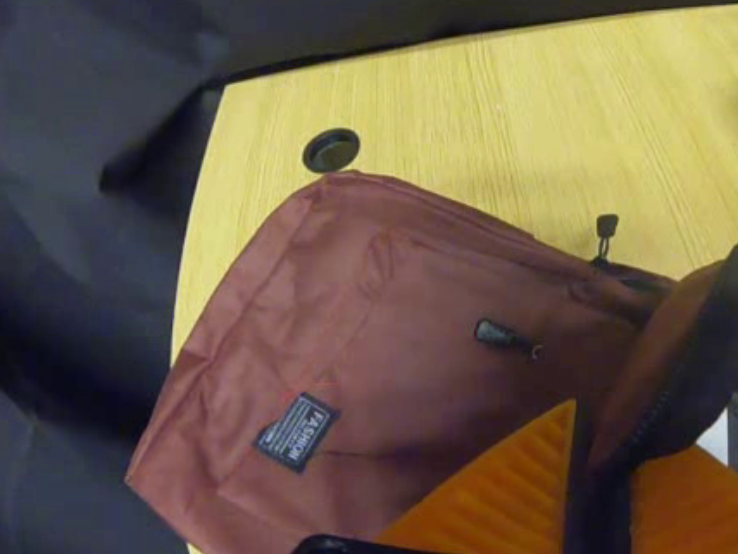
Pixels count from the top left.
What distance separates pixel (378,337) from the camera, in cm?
Maybe 30.4 centimeters.

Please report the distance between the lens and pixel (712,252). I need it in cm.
33.9 centimeters.

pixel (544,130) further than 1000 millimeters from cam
no

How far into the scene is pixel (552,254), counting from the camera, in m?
It's roughly 0.286 meters from the lens.

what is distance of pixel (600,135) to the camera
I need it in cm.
That's 41.7 centimeters.

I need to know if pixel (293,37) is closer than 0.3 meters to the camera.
no

